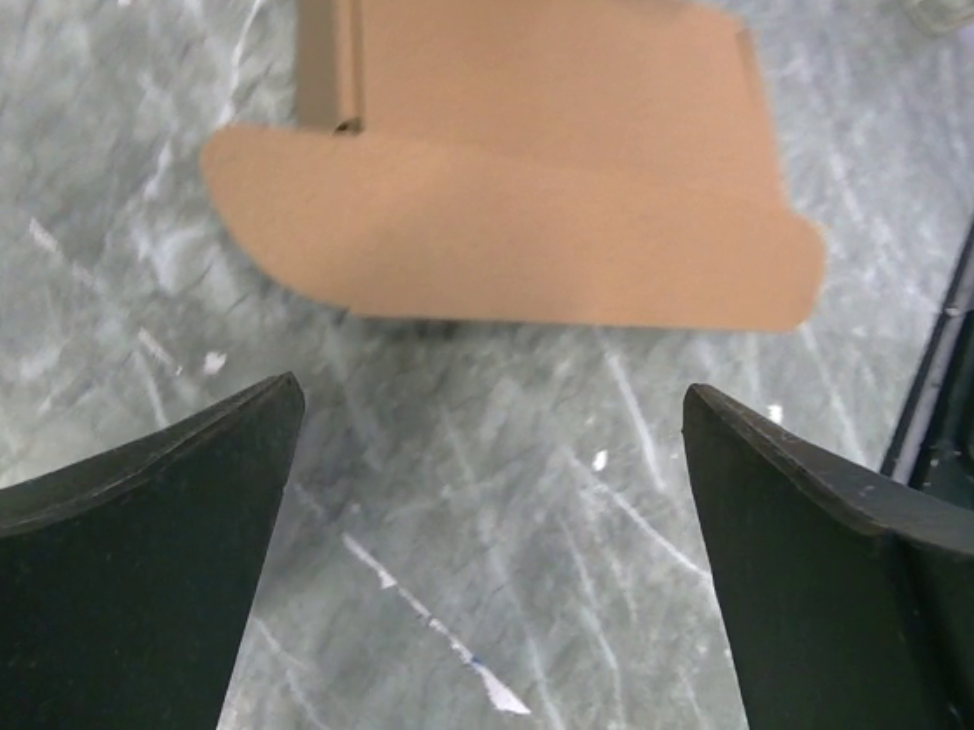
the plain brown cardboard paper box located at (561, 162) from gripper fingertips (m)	0.10
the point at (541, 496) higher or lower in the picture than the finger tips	lower
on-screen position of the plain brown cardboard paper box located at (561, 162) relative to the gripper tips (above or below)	above
